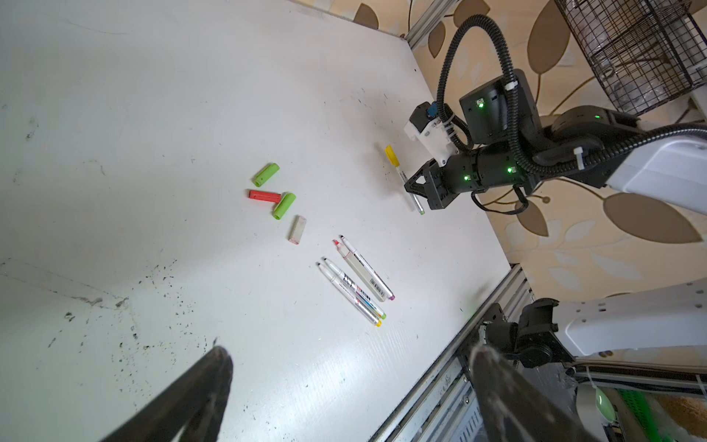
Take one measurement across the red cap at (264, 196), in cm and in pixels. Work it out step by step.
Real size ~ 4.2 cm
Endpoints: (247, 193), (280, 199)
Apparent size = sqrt((280 - 247)**2 + (199 - 193)**2) = 34 px
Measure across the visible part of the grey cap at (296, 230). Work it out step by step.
Real size ~ 3.8 cm
Endpoints: (292, 243), (301, 216)
Apparent size = sqrt((301 - 292)**2 + (243 - 216)**2) = 28 px
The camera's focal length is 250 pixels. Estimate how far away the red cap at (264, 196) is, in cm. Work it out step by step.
Depth = focal length * real size / apparent size = 250 * 4.2 / 34 = 30.9 cm
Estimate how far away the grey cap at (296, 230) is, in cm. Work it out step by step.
Depth = focal length * real size / apparent size = 250 * 3.8 / 28 = 33.9 cm
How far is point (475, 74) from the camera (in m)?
0.681
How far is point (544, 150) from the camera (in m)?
0.278
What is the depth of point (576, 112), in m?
0.270
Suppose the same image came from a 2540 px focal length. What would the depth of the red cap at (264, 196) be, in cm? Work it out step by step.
Depth = focal length * real size / apparent size = 2540 * 4.2 / 34 = 313.8 cm
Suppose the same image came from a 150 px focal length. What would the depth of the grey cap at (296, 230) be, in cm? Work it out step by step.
Depth = focal length * real size / apparent size = 150 * 3.8 / 28 = 20.4 cm
